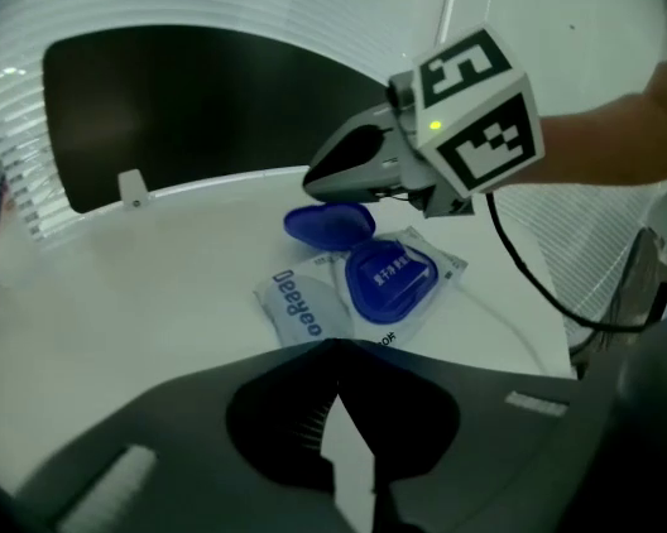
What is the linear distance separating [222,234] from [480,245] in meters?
0.42

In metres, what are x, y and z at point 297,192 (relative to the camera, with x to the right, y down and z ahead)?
(-0.065, -0.131, 0.319)

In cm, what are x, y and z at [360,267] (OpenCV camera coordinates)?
(2.4, 0.1, 16.5)

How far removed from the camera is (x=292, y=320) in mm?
133

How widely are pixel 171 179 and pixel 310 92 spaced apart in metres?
0.29

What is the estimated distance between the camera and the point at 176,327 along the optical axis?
12.0cm

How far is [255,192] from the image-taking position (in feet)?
0.95

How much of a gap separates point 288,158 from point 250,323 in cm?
35.1

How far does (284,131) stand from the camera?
310mm

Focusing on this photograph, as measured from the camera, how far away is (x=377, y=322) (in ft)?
0.46

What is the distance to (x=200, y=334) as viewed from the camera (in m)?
0.12

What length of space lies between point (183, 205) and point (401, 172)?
0.29m

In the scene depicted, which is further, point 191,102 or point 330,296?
point 191,102

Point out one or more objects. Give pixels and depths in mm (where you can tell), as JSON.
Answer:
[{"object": "blue opening ring", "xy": [388, 283]}, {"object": "dark panel", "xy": [187, 106], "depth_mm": 174}, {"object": "wet wipes pack", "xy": [301, 308], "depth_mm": 137}, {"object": "white table", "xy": [111, 308]}]

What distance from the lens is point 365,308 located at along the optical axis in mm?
143

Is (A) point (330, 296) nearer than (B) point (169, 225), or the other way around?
(A) point (330, 296)

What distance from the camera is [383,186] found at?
0.13m

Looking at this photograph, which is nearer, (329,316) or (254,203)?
(329,316)
